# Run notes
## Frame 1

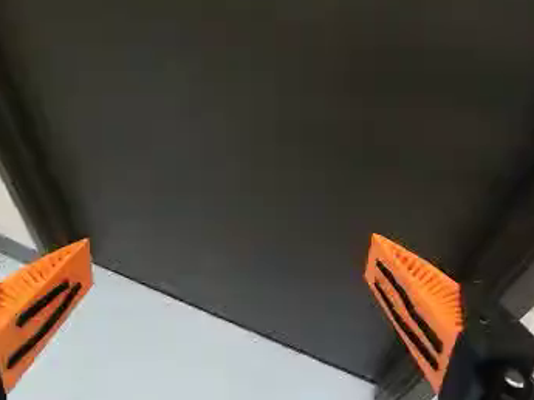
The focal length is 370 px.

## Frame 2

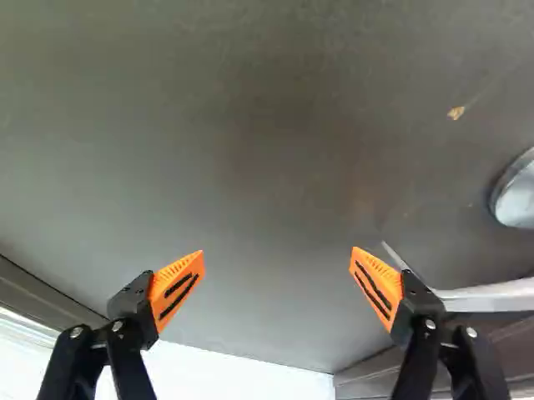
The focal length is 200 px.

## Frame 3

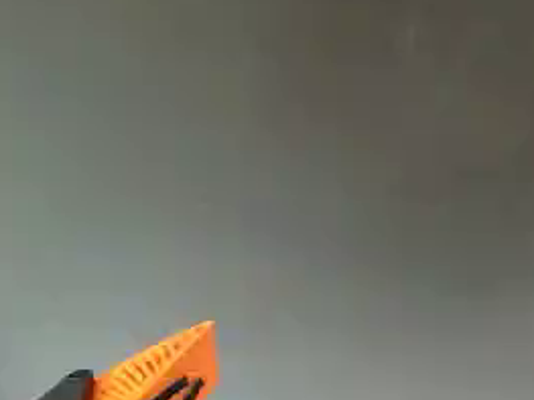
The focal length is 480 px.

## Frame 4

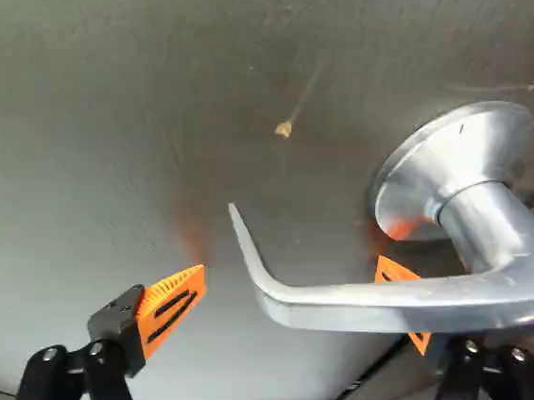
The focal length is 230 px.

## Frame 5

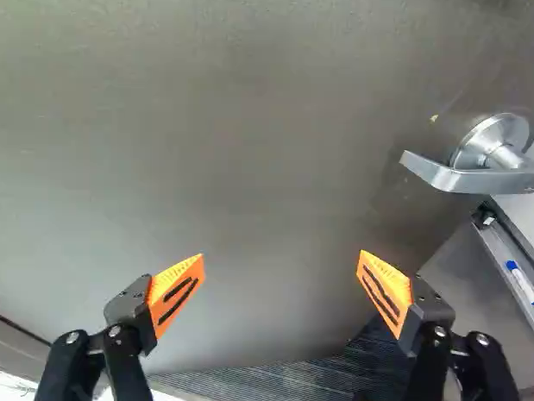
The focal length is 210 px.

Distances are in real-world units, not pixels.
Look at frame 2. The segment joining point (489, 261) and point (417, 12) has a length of 217 mm.
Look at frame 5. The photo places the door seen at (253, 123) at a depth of 191 mm.
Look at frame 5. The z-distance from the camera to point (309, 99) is 180 mm.
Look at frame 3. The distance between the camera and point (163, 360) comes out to 161 mm.
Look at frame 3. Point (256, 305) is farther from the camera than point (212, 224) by 43 mm.
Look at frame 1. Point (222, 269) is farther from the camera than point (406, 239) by 240 mm.
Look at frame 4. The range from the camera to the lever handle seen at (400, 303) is 73 mm.
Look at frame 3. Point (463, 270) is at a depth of 202 mm.
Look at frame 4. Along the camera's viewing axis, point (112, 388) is 86 mm out.
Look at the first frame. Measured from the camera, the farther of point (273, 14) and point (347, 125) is point (347, 125).
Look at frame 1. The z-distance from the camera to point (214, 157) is 630 mm.
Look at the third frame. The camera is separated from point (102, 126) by 213 mm.
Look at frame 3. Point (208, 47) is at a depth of 168 mm.
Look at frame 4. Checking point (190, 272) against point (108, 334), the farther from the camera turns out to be point (190, 272).
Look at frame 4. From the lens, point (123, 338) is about 107 mm away.
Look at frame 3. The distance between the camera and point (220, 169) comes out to 208 mm.
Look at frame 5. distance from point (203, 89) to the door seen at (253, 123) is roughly 48 mm
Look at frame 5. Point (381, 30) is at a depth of 151 mm.
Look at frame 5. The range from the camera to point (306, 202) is 255 mm.
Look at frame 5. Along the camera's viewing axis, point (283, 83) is 171 mm out.
